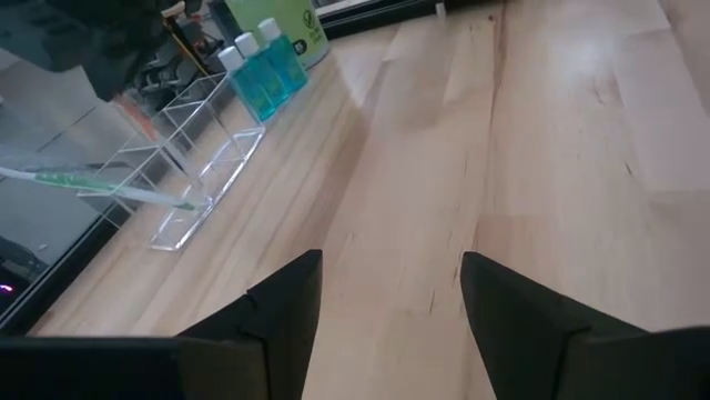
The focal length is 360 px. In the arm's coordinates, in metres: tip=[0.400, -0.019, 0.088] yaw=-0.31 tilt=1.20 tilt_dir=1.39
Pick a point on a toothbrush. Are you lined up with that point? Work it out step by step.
Toothbrush: pixel (68, 181)
Spot straight below the gripper: (447, 389)
Gap right in the image ~ -0.268 m
Gap up in the image ~ 0.161 m
Image right, in the arm's axes = (cos(yaw), sin(yaw)) = (cos(-0.31), sin(-0.31)) = (0.952, -0.305)
Image up, in the arm's axes = (-sin(yaw), cos(yaw)) = (0.305, 0.952)
Move = gap right * image right + gap up * image up = -0.268 * (0.952, -0.305) + 0.161 * (0.305, 0.952) = (-0.206, 0.235) m
New position = tip + move = (0.400, -0.019) + (-0.206, 0.235) = (0.194, 0.216) m
Distance to move = sqrt((-0.206)**2 + 0.235**2) = 0.313 m
Lined up (within 0.02 m)? 0.313 >= 0.02, so no
